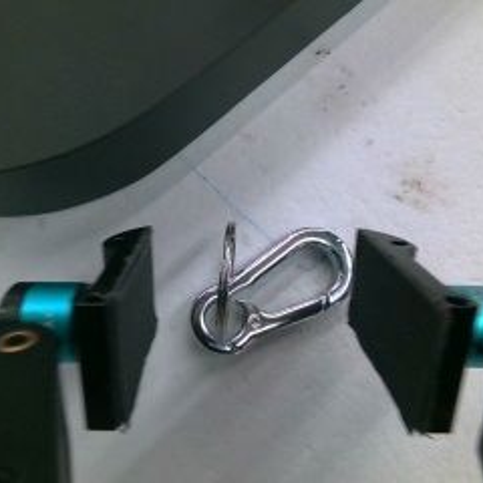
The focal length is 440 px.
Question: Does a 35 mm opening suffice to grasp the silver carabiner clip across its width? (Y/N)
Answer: Y.

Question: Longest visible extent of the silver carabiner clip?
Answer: Approximately 51 mm.

